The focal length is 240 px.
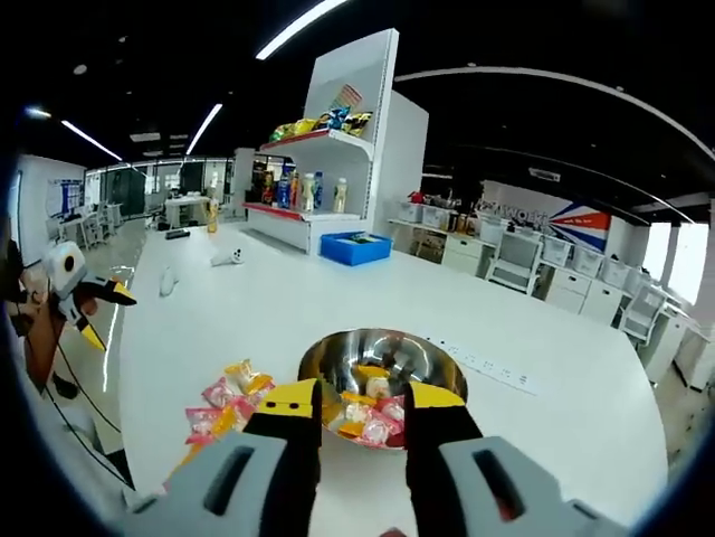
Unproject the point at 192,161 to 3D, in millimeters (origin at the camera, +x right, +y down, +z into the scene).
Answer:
(-5040, -3092, 4824)

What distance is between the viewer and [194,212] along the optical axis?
15.818 feet

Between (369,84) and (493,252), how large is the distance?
1888 millimetres

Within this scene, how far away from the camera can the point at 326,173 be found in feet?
3.998

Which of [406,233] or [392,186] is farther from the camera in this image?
[406,233]

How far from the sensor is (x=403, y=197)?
3.199 metres

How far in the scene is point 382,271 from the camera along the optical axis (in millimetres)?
902

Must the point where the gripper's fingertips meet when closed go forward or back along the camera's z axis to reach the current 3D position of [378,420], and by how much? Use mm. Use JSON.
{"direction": "forward", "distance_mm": 119}

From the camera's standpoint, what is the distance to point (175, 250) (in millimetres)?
826

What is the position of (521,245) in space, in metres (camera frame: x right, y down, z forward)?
(1.420, -0.223, 1.858)

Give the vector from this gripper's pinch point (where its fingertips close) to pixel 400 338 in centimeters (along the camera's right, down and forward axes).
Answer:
(3.5, 4.5, 20.5)

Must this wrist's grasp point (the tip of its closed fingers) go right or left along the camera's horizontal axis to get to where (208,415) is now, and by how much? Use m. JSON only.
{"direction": "left", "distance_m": 0.216}

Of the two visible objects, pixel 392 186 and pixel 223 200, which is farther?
pixel 223 200

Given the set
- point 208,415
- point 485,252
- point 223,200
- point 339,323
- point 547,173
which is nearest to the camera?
point 208,415

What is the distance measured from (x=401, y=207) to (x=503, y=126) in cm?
256.1

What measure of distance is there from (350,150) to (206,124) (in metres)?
5.230

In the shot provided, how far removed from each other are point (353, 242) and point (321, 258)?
15.3cm

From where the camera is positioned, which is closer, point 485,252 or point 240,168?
point 485,252

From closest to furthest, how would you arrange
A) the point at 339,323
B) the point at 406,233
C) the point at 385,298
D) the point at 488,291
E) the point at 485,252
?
1. the point at 339,323
2. the point at 385,298
3. the point at 488,291
4. the point at 485,252
5. the point at 406,233

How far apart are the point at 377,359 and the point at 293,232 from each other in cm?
83.6

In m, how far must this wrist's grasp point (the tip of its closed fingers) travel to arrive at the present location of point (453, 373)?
0.185

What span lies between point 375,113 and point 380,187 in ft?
5.959

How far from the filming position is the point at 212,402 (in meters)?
0.232

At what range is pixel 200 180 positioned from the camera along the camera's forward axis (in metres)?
5.167

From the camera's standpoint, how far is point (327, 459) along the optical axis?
20.8cm

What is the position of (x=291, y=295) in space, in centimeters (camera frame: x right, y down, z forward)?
(-20.8, 7.1, 60.7)

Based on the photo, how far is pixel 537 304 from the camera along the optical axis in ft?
2.414
